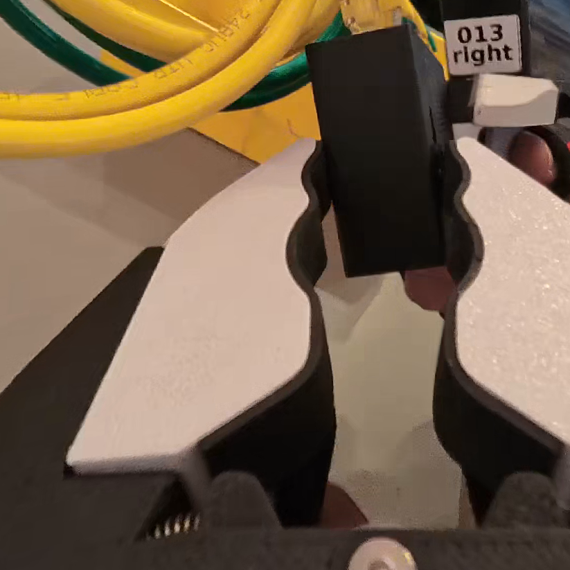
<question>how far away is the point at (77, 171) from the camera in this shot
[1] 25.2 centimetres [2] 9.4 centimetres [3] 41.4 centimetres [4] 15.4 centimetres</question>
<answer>[3]</answer>
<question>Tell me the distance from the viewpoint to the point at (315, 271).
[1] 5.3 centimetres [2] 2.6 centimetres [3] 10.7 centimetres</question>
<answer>[3]</answer>
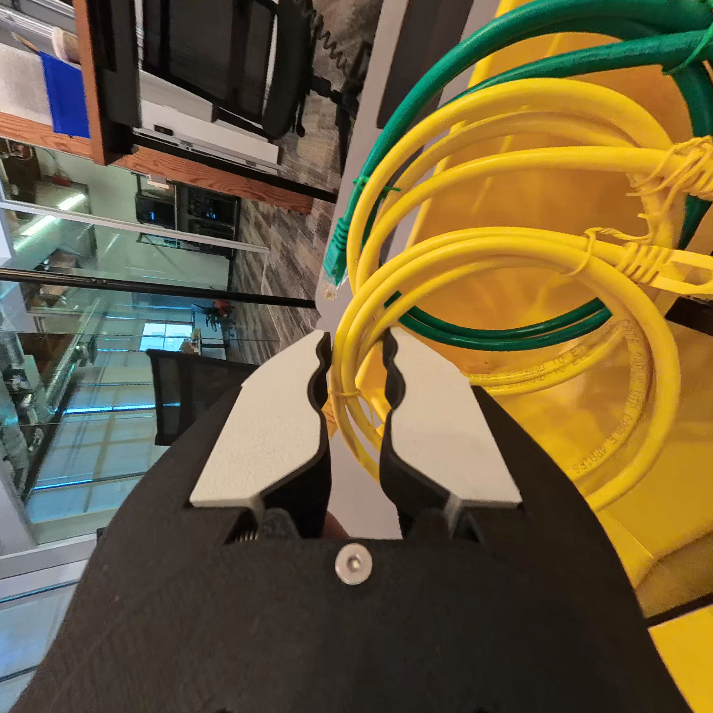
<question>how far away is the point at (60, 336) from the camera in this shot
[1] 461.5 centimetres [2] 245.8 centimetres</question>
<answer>[1]</answer>
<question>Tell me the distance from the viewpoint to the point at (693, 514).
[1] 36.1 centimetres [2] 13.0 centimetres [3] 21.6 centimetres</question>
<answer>[2]</answer>
